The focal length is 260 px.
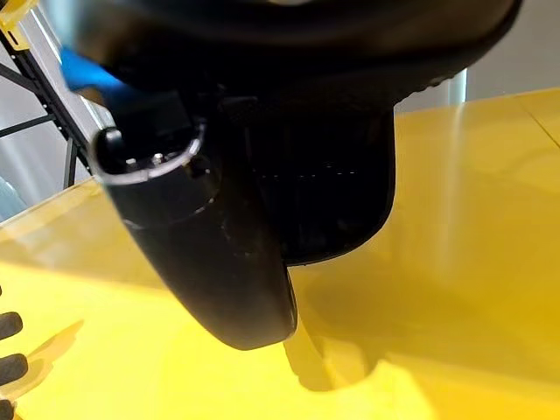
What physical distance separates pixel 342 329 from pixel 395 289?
35 millimetres

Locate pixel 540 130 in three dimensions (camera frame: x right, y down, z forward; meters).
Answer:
(0.233, -0.078, 0.234)

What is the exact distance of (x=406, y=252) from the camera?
153 mm

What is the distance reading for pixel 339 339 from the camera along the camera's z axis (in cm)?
12.0

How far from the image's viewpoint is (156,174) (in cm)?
4.4

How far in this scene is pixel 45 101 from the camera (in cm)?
65.9

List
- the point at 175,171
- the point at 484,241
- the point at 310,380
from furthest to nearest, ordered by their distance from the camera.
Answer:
the point at 484,241, the point at 310,380, the point at 175,171

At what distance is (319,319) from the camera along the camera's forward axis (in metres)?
0.13

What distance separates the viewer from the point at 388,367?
0.11m

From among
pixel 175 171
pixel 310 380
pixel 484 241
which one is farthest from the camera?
pixel 484 241

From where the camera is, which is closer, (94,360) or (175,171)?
(175,171)

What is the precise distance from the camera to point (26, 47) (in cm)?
62.1

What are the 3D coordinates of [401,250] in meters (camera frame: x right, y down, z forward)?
(0.072, 0.019, 0.155)

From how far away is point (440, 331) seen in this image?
0.11 metres

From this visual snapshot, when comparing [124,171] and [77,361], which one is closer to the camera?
[124,171]

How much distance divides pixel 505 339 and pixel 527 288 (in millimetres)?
30

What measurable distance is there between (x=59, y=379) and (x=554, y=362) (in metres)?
0.23

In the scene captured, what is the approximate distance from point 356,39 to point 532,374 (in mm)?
121

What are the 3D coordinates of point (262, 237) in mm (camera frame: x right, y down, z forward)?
(-4, 4, 61)

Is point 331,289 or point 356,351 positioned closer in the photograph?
point 356,351

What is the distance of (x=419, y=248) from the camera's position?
0.501 feet

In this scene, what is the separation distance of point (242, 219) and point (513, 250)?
149 mm

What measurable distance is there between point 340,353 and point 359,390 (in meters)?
0.02
